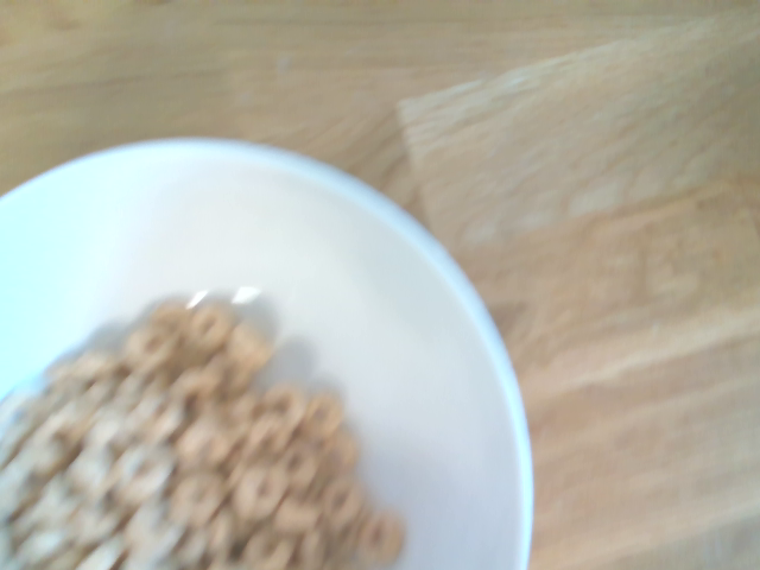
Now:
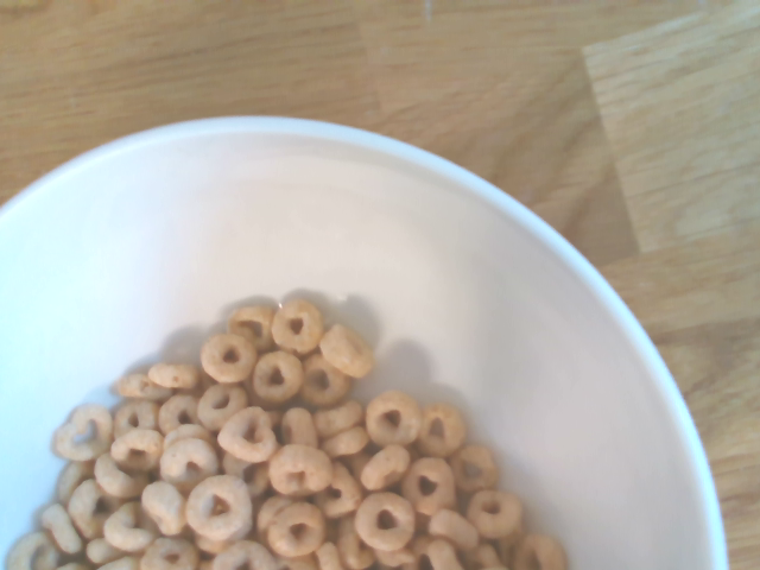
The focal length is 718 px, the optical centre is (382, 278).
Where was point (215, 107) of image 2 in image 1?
[102, 131]
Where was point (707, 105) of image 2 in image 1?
[483, 148]
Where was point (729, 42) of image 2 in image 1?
[499, 103]
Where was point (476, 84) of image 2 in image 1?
[318, 124]
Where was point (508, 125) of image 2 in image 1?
[342, 156]
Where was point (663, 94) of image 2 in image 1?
[453, 139]
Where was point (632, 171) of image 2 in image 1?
[432, 194]
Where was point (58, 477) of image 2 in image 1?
out of view
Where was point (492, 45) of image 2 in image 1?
[330, 95]
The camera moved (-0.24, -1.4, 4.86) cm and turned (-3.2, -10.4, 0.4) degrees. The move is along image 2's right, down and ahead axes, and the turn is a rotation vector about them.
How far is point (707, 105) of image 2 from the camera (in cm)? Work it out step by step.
In image 1: (483, 148)
Lens distortion: small
Without the rotation = (483, 148) rotated by (3.2, 10.4, -0.4) degrees = (622, 98)
Disparity in x = 622 - 707 = -85 px
Pixels from centre = 622 - 382 = 240 px
Depth = (focal length * move right - pixels from centre * move ahead) / disparity = (718 * (-0.24) - 240 * 4.86) / (-85) = (-172.32 - 1166.4) / (-85) = -1338.72 / (-85) = 15.7 cm
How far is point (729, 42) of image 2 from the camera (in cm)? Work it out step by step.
In image 1: (499, 103)
Lens distortion: small
Without the rotation = (499, 103) rotated by (3.2, 10.4, -0.4) degrees = (640, 49)
Disparity in x = 640 - 729 = -89 px
Pixels from centre = 640 - 382 = 258 px
Depth = (focal length * move right - pixels from centre * move ahead) / disparity = (718 * (-0.24) - 258 * 4.86) / (-89) = (-172.32 - 1253.88) / (-89) = -1426.2 / (-89) = 16.0 cm
